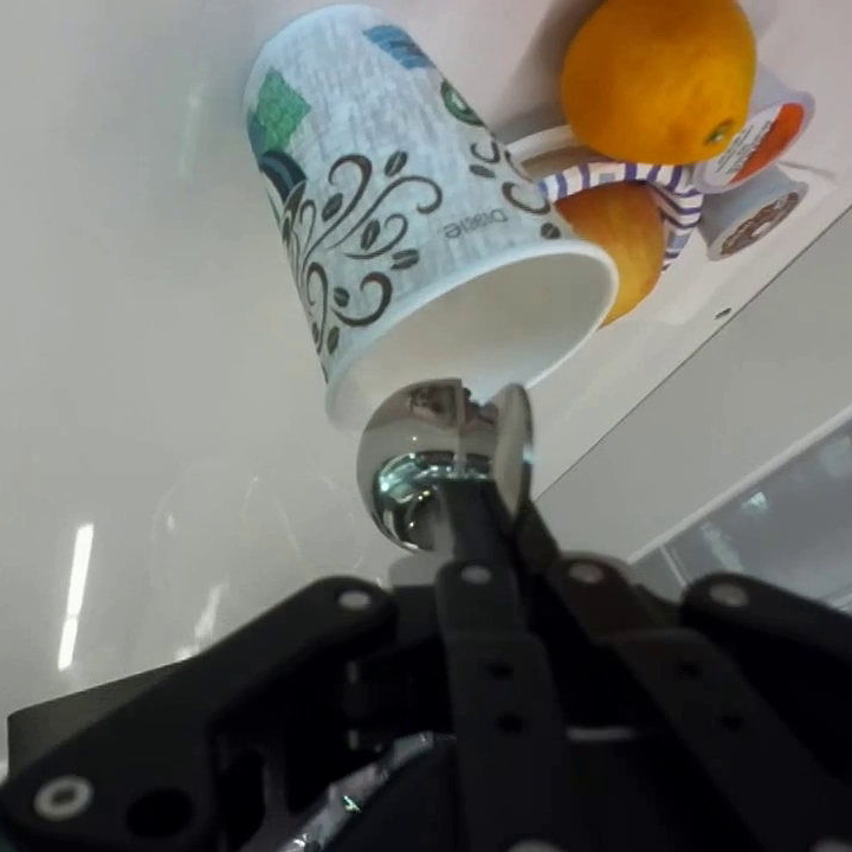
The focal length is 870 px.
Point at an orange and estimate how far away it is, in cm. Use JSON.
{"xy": [658, 72], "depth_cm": 28.0}
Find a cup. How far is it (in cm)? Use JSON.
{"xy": [469, 246], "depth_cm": 20.6}
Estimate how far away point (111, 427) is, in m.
0.417
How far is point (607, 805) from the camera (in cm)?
8.5
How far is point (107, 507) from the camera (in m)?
0.487
